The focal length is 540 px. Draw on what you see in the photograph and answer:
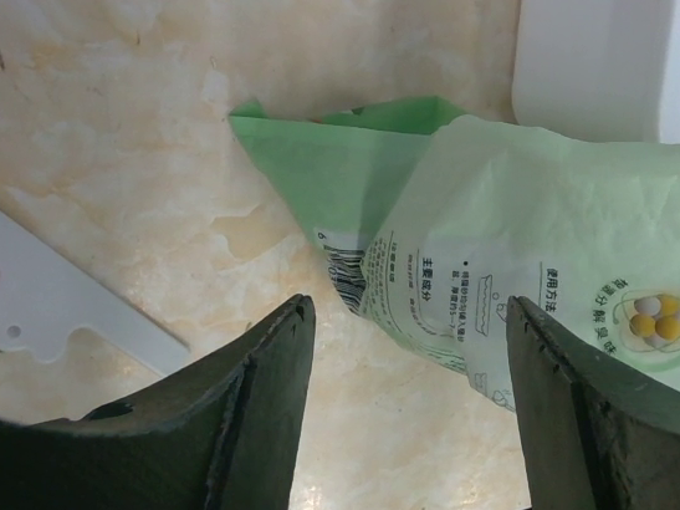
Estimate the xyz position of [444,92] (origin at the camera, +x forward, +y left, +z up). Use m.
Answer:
(0.335, -0.067, 0.104)

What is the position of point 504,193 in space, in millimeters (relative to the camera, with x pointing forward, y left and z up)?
(197, -62, 23)

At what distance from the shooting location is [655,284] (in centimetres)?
17.4

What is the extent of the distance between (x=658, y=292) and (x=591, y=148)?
0.056m

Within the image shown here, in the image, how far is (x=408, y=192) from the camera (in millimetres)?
229

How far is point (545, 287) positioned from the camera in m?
0.193

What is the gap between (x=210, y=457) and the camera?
77 mm

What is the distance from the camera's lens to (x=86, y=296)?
0.913 ft

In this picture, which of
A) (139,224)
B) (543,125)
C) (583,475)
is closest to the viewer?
(583,475)

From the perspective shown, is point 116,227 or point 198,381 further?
point 116,227

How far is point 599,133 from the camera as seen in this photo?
26.9 centimetres

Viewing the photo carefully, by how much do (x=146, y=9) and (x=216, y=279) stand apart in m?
0.140

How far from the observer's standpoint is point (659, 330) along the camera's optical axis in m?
0.181

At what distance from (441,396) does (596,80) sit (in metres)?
0.243

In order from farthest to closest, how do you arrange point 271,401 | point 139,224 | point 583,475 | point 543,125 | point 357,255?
1. point 543,125
2. point 139,224
3. point 357,255
4. point 271,401
5. point 583,475

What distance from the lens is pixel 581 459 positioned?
82 mm

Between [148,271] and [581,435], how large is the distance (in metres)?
0.254

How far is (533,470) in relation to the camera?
11.4 cm

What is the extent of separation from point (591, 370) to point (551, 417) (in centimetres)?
1.5

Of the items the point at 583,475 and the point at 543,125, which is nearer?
the point at 583,475

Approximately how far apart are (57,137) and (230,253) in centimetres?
9.8

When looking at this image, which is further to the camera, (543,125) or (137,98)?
(543,125)

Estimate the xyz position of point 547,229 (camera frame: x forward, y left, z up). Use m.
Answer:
(0.187, -0.075, 0.009)
